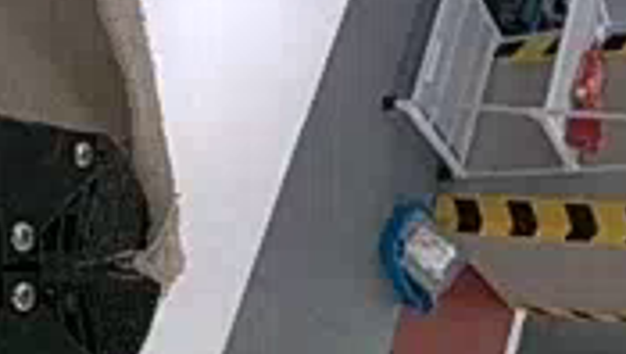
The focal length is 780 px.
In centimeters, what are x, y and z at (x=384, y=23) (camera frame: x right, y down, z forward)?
(21.4, -43.8, 228.5)

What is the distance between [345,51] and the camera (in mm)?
2140

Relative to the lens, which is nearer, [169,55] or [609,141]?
[169,55]

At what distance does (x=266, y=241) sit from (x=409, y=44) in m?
0.855

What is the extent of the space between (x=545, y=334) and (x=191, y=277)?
308.4cm

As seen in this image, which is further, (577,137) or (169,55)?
(577,137)

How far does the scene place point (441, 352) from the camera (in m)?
2.594

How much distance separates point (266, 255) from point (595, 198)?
101.1cm

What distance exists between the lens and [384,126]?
2289 millimetres

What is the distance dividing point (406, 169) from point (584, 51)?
63.1 centimetres

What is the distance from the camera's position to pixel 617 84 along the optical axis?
2.406 meters

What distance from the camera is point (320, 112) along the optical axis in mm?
2056

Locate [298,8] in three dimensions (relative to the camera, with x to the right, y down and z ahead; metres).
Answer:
(-0.009, -0.145, 0.707)

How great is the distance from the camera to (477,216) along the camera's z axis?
96.37 inches

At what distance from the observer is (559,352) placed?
11.581 feet

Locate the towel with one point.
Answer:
[119, 30]

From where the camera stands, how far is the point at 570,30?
2148mm

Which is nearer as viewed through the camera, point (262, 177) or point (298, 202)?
point (262, 177)
